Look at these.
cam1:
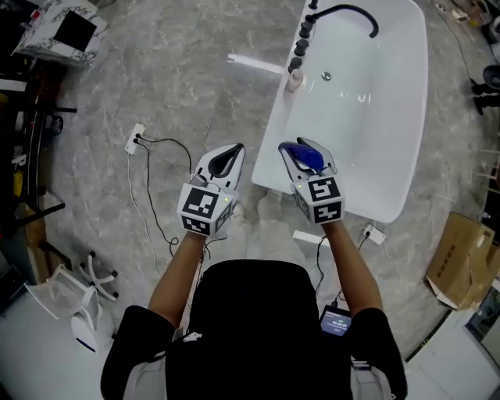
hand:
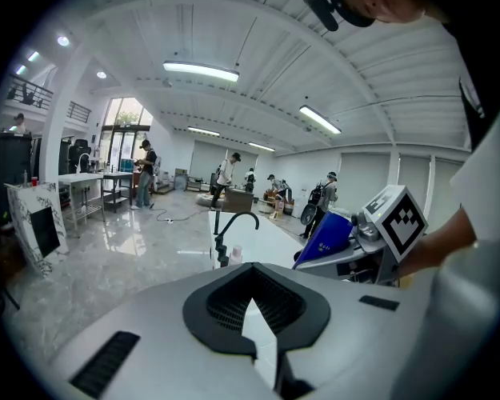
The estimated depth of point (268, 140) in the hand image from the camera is 4.45 m.
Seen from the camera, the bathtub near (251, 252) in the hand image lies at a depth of 0.76 m.
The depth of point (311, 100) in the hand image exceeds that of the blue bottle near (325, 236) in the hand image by 1.73 m.
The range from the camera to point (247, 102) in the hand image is 2.29 m.
